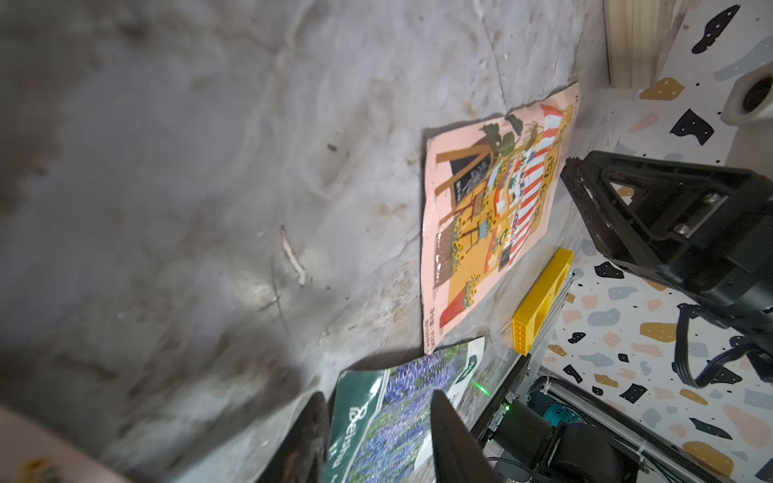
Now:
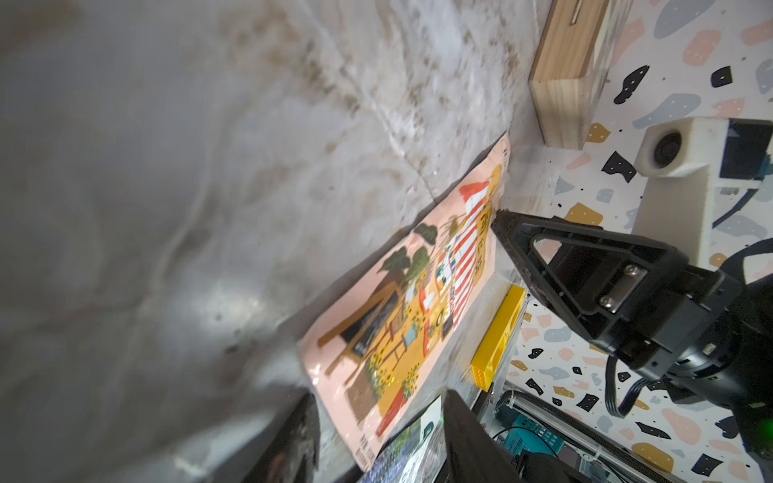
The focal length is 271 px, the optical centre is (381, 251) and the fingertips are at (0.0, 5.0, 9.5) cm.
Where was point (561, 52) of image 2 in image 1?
out of view
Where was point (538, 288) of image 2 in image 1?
[606, 220]
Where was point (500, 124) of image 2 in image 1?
[569, 31]
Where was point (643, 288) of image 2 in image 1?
[722, 214]
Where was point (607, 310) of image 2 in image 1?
[680, 236]
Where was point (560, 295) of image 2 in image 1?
[630, 222]
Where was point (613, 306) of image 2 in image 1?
[687, 232]
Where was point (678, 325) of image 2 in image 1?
[758, 244]
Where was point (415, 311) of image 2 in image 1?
[490, 208]
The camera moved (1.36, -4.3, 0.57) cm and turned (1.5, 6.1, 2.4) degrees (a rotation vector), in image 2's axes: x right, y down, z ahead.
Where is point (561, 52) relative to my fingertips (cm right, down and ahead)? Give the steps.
Match in image 1: out of view, so can't triangulate
Depth by eye: about 15.8 cm
Right of the camera: about 10.4 cm
Down from the camera: about -10.9 cm
From the fingertips = (right, down, depth) - fingertips = (10.4, -10.9, 15.8) - (0.0, 5.0, 9.5) = (10.4, -15.9, 6.3) cm
Between the fingers? no
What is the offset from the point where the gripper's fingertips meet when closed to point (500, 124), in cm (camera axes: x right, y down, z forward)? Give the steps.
Match in image 1: (569, 31)
Lens distortion: small
With the camera's turn undone = (569, 31) rotated by (-1.5, -6.1, -2.4) degrees = (518, 49)
Shift in y = 49 - 124 = -75 px
Pixels from centre = 49 - 251 = -202 px
Depth = (focal length * move down - pixels from centre * move ahead) / shift = (271 * (-4.3) - (-202) * 0.57) / (-75) = (-1165.3 - (-115.14)) / (-75) = -1050.16 / (-75) = 14.0 cm
Right of the camera: about 6.2 cm
Down from the camera: about -6.2 cm
From the fingertips = (right, down, depth) - fingertips = (6.2, -6.2, 14.0) - (0.0, 5.0, 9.5) = (6.2, -11.2, 4.5) cm
Between the fingers? no
